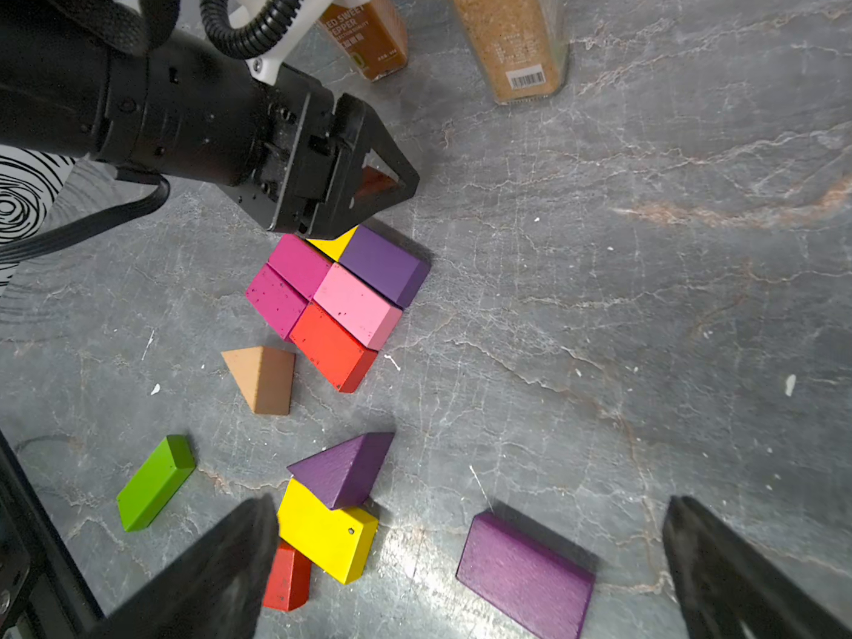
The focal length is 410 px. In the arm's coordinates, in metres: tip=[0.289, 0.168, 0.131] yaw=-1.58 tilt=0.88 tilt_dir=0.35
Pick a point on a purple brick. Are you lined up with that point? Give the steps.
Purple brick: pixel (536, 586)
Going straight down, the gripper lands at: (569, 478)
Error right in the image ~ -0.015 m
Error up in the image ~ -0.040 m
Image right, in the arm's axes = (cos(yaw), sin(yaw)) = (cos(-1.58), sin(-1.58)) = (-0.009, -1.000)
Image up, in the arm's axes = (-sin(yaw), cos(yaw)) = (1.000, -0.009)
Move = error right * image right + error up * image up = -0.015 * (-0.009, -1.000) + (-0.040) * (1.000, -0.009) = (-0.040, 0.015) m
Goal = tip + move = (0.289, 0.168) + (-0.040, 0.015) = (0.249, 0.183) m
Length of the move = sqrt((-0.040)**2 + 0.015**2) = 0.043 m
Lined up (within 0.02 m)? 0.043 >= 0.02, so no
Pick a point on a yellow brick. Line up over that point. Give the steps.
Yellow brick: pixel (326, 533)
Going straight down, the gripper lands at: (569, 478)
Error right in the image ~ -0.135 m
Error up in the image ~ -0.030 m
Image right, in the arm's axes = (cos(yaw), sin(yaw)) = (cos(-1.58), sin(-1.58)) = (-0.009, -1.000)
Image up, in the arm's axes = (-sin(yaw), cos(yaw)) = (1.000, -0.009)
Move = error right * image right + error up * image up = -0.135 * (-0.009, -1.000) + (-0.030) * (1.000, -0.009) = (-0.029, 0.135) m
Goal = tip + move = (0.289, 0.168) + (-0.029, 0.135) = (0.260, 0.303) m
Length of the move = sqrt((-0.029)**2 + 0.135**2) = 0.138 m
Lined up before moving (within 0.02 m)? 0.138 >= 0.02, so no
